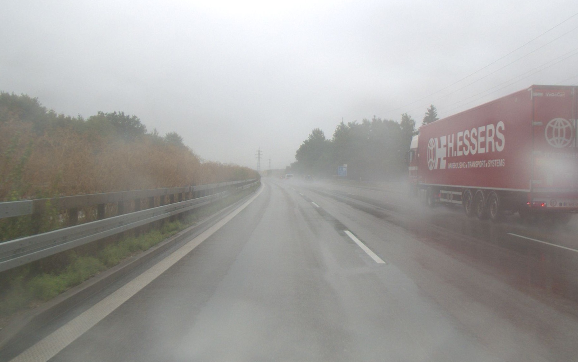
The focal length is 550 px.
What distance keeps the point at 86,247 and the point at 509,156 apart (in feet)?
36.6

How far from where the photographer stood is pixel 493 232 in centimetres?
1481

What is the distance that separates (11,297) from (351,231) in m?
10.3

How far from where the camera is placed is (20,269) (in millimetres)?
6878

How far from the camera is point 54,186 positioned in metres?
8.60

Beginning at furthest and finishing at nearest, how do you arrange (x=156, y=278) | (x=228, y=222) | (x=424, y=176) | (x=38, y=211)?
(x=424, y=176) → (x=228, y=222) → (x=156, y=278) → (x=38, y=211)

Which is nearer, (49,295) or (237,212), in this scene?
(49,295)

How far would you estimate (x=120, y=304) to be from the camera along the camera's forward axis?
21.4 ft

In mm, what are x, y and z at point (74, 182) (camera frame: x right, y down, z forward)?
(-4033, 34, 10351)

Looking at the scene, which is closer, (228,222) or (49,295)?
(49,295)

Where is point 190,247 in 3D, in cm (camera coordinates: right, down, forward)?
(-210, 136, 1176)

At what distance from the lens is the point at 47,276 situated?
6866 mm

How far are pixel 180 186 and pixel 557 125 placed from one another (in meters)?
13.1

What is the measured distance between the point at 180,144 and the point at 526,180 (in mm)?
13180

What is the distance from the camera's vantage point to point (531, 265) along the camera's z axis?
14.7 metres

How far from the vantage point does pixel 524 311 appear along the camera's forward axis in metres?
6.21

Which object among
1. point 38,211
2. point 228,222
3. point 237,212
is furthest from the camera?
point 237,212

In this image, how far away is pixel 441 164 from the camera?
24921 mm

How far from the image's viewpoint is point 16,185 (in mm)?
7293

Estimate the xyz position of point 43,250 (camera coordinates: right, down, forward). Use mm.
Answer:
(-3131, 839, 7046)

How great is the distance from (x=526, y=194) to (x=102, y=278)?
38.1 feet

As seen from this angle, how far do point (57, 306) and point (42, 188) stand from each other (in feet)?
8.72

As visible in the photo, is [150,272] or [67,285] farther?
[150,272]
